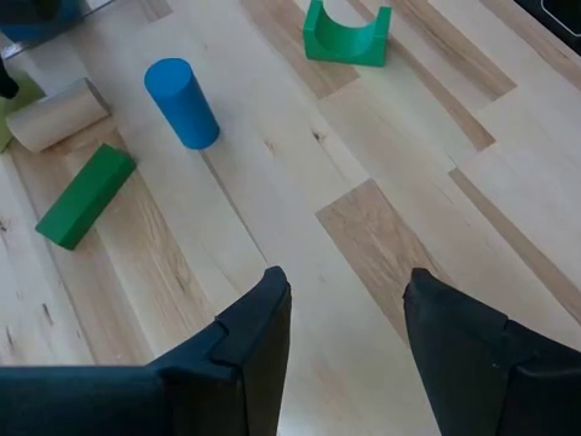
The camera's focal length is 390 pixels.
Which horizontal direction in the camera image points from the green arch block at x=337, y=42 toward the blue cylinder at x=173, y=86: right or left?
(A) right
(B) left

(B) left

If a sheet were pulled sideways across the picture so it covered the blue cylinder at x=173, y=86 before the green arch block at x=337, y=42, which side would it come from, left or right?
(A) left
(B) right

(A) left

